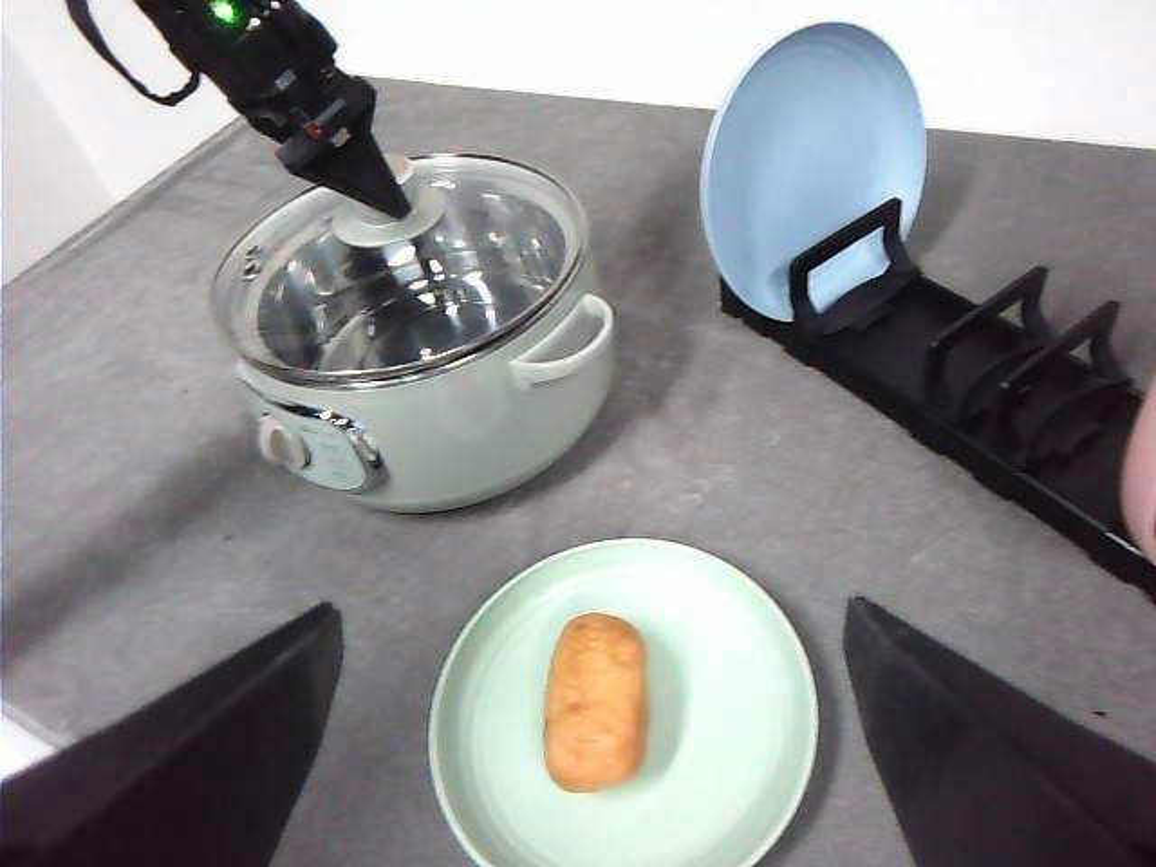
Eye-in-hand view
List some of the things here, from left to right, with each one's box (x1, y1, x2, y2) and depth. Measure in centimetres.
glass pot lid: [211, 155, 587, 385], 54.9 cm
pale green electric pot: [213, 155, 614, 511], 45.5 cm
light green plate: [430, 540, 818, 867], 41.9 cm
brown bread roll: [544, 612, 648, 791], 39.3 cm
light blue plate: [701, 23, 927, 322], 58.7 cm
black dish rack: [721, 199, 1156, 601], 50.6 cm

